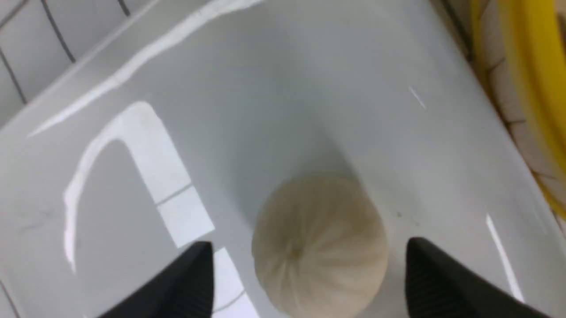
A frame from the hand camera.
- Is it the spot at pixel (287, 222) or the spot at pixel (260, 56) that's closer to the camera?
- the spot at pixel (287, 222)
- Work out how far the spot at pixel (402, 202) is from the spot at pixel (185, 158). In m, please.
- approx. 0.101 m
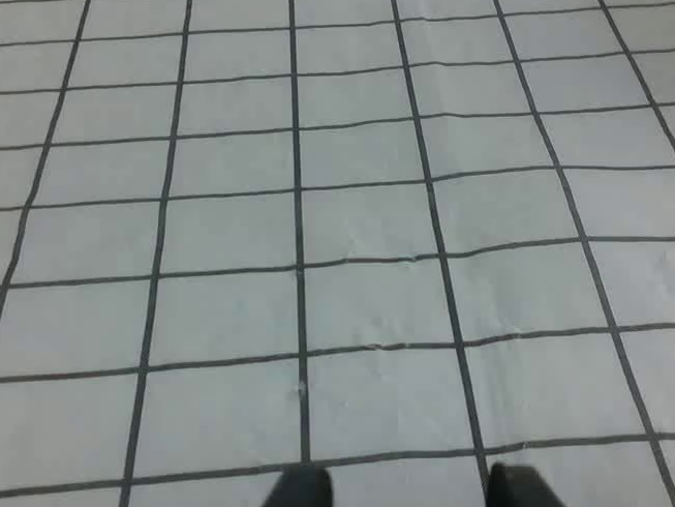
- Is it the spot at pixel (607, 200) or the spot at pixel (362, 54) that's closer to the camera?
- the spot at pixel (607, 200)
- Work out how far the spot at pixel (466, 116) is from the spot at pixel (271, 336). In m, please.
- approx. 0.138 m
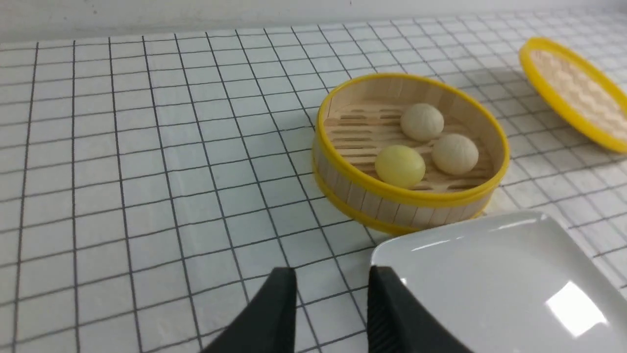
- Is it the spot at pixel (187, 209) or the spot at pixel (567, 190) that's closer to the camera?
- the spot at pixel (187, 209)
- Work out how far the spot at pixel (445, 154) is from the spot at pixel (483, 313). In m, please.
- approx. 0.180 m
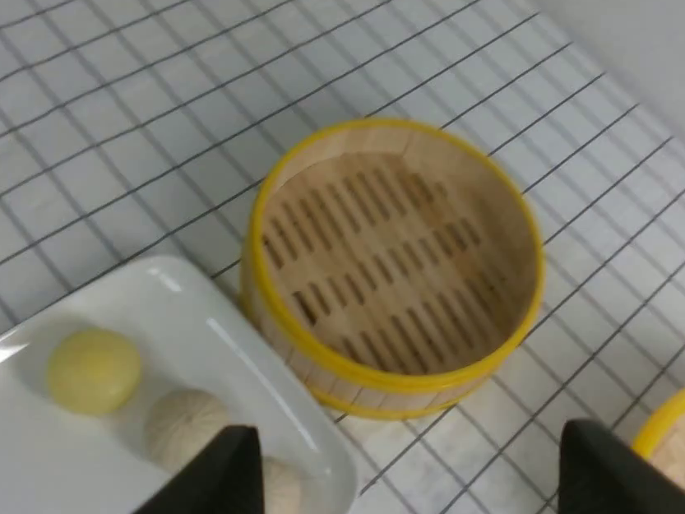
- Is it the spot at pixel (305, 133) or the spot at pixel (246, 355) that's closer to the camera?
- the spot at pixel (246, 355)
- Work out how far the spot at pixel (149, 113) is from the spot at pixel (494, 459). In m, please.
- approx. 0.396 m
